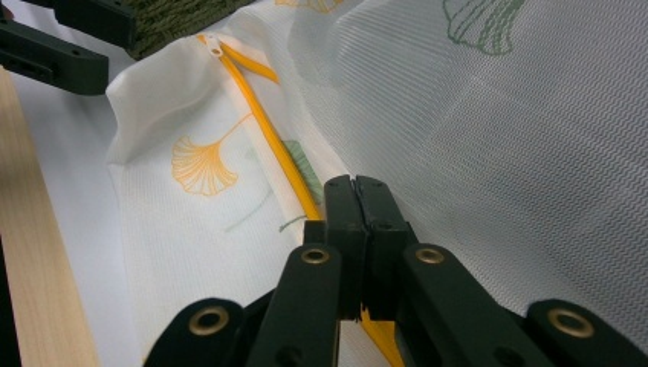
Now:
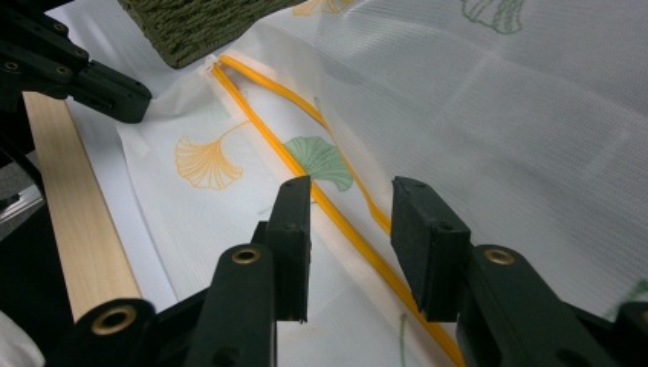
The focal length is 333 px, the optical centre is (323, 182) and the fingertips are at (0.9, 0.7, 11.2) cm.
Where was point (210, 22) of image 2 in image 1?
[175, 8]
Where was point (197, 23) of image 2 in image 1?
[161, 10]
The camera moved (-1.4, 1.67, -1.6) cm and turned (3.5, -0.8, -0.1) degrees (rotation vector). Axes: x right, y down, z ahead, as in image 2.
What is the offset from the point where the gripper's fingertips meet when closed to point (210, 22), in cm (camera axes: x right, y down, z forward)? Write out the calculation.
In image 1: (175, 8)
Lens distortion: small
With the camera's turn undone = (175, 8) rotated by (-3.5, 0.8, 0.1) degrees = (185, 34)
Parallax in x = 185 - 210 = -25 px
Pixels from centre = 185 - 323 = -138 px
Depth = (focal length * move right - pixels from centre * move ahead) / parallax = (333 * (-1.4) - (-138) * (-1.6)) / (-25) = (-466.2 - 220.8) / (-25) = -687 / (-25) = 27.5 cm
Right of the camera ≈ -9.4 cm
Down from the camera ≈ -13.4 cm
Offset = (right, down, depth) - fingertips = (-9.4, -13.4, 27.5) - (0.9, 0.7, 11.2) = (-10.3, -14.1, 16.3) cm
Between the fingers? no
